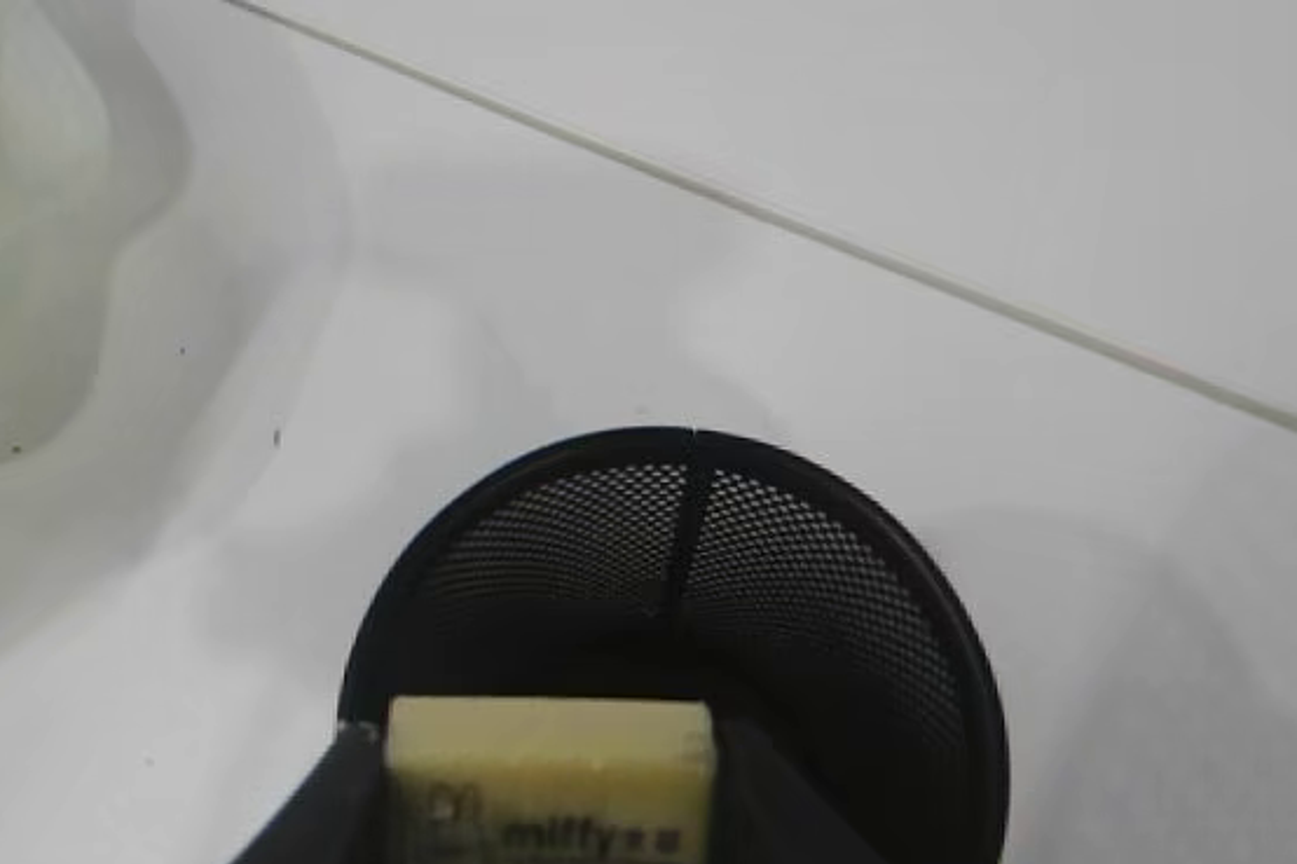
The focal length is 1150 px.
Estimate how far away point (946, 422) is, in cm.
26.8
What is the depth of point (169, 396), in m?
0.281
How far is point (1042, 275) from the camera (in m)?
0.282
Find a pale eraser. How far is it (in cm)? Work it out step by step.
Pixel: (553, 816)
Edge pixels: (391, 817), (707, 823)
Size in pixels = sqrt((707 - 391)^2 + (823 - 817)^2) = 316 px
Actual size ≈ 2.9 cm
Depth = focal length * actual size / size in pixels = 1150 * 2.9 / 316 = 10.6 cm
